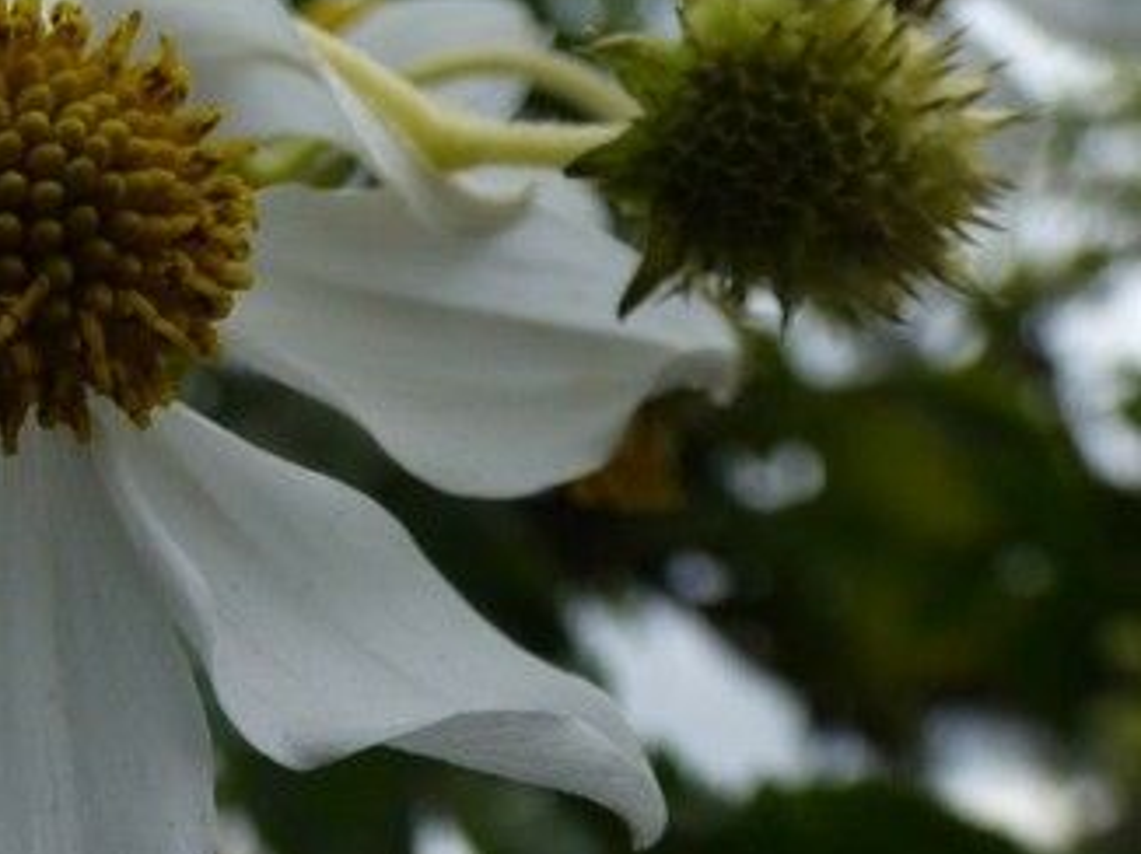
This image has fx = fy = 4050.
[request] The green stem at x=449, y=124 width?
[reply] 0.2 centimeters
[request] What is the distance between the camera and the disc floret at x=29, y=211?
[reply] 14.8 centimeters
